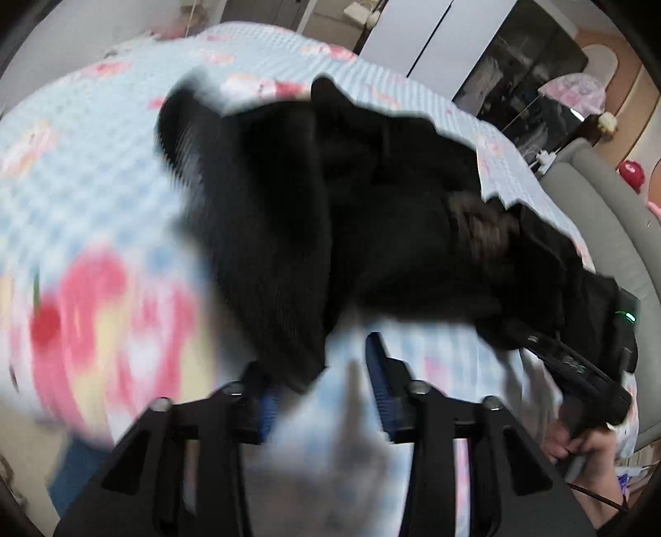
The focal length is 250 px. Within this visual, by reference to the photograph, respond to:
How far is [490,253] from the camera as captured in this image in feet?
0.53

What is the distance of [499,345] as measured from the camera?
0.20 metres

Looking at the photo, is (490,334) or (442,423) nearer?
(442,423)

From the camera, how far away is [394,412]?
7.3cm

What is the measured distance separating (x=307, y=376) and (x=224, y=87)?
465 millimetres

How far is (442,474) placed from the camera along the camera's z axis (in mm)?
43

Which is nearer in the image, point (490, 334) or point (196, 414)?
point (196, 414)

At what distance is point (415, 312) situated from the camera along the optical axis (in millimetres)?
186

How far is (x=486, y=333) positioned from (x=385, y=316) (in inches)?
4.34

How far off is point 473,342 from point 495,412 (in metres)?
0.15

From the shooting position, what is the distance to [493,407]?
0.06 meters

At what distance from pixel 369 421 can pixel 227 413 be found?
0.330ft

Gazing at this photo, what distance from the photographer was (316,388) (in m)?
0.14

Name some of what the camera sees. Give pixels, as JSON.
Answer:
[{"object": "white wardrobe", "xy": [426, 41]}, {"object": "blue-checked floral bedsheet", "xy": [103, 165]}, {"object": "black jacket", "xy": [372, 227]}, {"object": "dark cabinet", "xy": [533, 91]}]

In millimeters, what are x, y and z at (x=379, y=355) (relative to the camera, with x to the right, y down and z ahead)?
(23, 35, 106)

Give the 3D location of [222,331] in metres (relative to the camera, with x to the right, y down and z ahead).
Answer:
(-0.059, 0.032, 0.133)

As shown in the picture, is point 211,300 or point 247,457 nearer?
point 247,457

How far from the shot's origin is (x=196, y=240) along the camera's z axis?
0.518 feet
